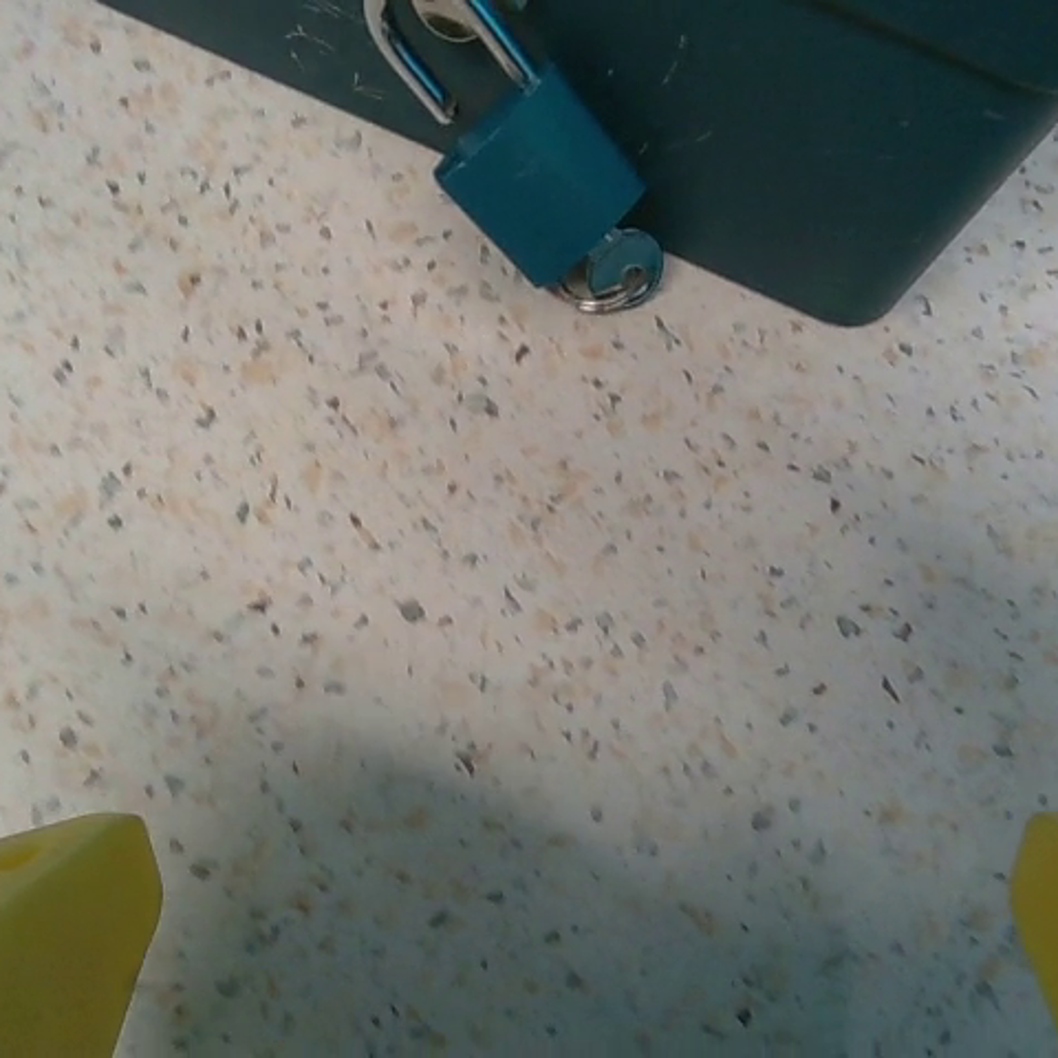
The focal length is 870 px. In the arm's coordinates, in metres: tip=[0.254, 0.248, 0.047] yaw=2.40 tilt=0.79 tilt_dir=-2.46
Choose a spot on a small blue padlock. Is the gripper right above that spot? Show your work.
Small blue padlock: pixel (541, 188)
Spot straight below the gripper: (547, 850)
Offset right in the image ≈ -0.004 m
Offset up in the image ≈ 0.094 m
Image right, in the arm's axes = (cos(yaw), sin(yaw)) = (cos(2.40), sin(2.40)) = (-0.737, 0.675)
Image up, in the arm's axes = (-sin(yaw), cos(yaw)) = (-0.675, -0.737)
Move = offset right × image right + offset up × image up = -0.004 × (-0.737, 0.675) + 0.094 × (-0.675, -0.737) = (-0.061, -0.072) m
New position = tip + move = (0.254, 0.248) + (-0.061, -0.072) = (0.193, 0.176) m
Length of the move = √((-0.061)² + (-0.072)²) = 0.094 m
Lined up (within 0.02 m)? 0.094 ≥ 0.02, so no
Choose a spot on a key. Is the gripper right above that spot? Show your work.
Key: pixel (613, 274)
Spot straight below the gripper: (547, 850)
Offset right in the image ≈ 0.010 m
Offset up in the image ≈ 0.092 m
Image right, in the arm's axes = (cos(yaw), sin(yaw)) = (cos(2.40), sin(2.40)) = (-0.737, 0.675)
Image up, in the arm's axes = (-sin(yaw), cos(yaw)) = (-0.675, -0.737)
Move = offset right × image right + offset up × image up = 0.010 × (-0.737, 0.675) + 0.092 × (-0.675, -0.737) = (-0.069, -0.061) m
New position = tip + move = (0.254, 0.248) + (-0.069, -0.061) = (0.185, 0.187) m
Length of the move = √((-0.069)² + (-0.061)²) = 0.092 m
Lined up (within 0.02 m)? 0.092 ≥ 0.02, so no
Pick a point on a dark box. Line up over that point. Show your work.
Dark box: pixel (854, 133)
Spot straight below the gripper: (547, 850)
Offset right in the image ≈ 0.037 m
Offset up in the image ≈ 0.091 m
Image right, in the arm's axes = (cos(yaw), sin(yaw)) = (cos(2.40), sin(2.40)) = (-0.737, 0.675)
Image up, in the arm's axes = (-sin(yaw), cos(yaw)) = (-0.675, -0.737)
Move = offset right × image right + offset up × image up = 0.037 × (-0.737, 0.675) + 0.091 × (-0.675, -0.737) = (-0.089, -0.042) m
New position = tip + move = (0.254, 0.248) + (-0.089, -0.042) = (0.165, 0.206) m
Length of the move = √((-0.089)² + (-0.042)²) = 0.098 m
Lined up to begin with (within 0.02 m)? 0.098 ≥ 0.02, so no
